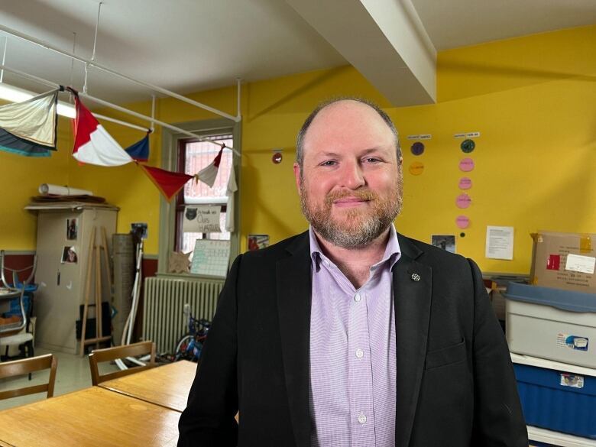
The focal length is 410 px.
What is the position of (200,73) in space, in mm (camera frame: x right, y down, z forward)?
(-1023, -1573, 4332)

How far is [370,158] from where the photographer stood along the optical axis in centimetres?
106

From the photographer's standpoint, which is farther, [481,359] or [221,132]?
[221,132]

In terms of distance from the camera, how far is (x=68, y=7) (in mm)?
3125

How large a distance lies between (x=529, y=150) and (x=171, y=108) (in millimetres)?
3952

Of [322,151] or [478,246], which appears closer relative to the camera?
[322,151]

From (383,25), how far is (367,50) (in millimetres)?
246

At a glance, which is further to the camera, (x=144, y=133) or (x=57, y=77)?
(x=144, y=133)

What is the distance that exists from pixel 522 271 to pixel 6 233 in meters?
5.75

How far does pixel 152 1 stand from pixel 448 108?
250 cm

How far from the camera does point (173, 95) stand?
3.41 m

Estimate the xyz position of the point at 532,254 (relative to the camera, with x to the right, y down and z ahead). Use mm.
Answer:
(1659, 217, 2922)

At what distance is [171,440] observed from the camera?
1.52 m

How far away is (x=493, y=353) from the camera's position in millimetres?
1016

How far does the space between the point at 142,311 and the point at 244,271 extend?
459cm

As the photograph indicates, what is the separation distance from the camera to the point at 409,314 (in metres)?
1.01

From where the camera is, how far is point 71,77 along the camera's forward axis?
446cm

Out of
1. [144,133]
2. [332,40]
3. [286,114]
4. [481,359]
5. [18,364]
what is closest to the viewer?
[481,359]

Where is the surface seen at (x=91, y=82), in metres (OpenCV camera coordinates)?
(-2.33, -1.59, 4.65)

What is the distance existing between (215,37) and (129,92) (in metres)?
2.00

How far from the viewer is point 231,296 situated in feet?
3.58

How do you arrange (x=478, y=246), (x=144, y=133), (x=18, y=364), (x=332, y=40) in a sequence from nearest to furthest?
(x=18, y=364) → (x=332, y=40) → (x=478, y=246) → (x=144, y=133)

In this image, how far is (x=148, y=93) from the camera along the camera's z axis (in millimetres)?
5027
